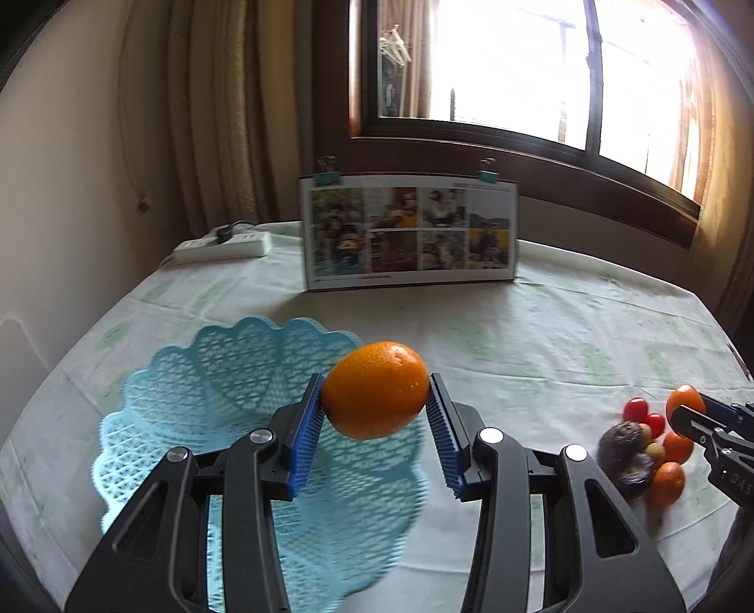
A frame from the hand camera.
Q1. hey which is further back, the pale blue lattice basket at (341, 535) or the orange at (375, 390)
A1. pale blue lattice basket

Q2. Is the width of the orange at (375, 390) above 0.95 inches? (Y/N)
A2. Y

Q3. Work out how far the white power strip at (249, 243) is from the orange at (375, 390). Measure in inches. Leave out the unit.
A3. 16.6

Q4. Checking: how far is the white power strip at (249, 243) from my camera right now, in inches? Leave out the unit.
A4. 17.4

